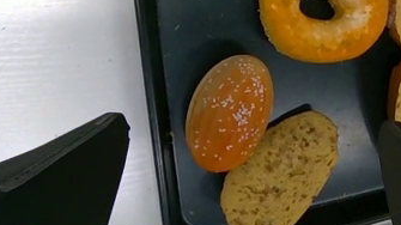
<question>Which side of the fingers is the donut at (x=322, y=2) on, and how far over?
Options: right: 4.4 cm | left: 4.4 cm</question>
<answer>right: 4.4 cm</answer>
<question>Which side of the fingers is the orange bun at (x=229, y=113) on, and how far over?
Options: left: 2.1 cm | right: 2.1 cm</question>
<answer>left: 2.1 cm</answer>
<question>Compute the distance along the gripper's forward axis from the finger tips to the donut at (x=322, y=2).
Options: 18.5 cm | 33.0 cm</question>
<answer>18.5 cm</answer>
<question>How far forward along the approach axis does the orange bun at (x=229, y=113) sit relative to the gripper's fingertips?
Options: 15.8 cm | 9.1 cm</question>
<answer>9.1 cm</answer>
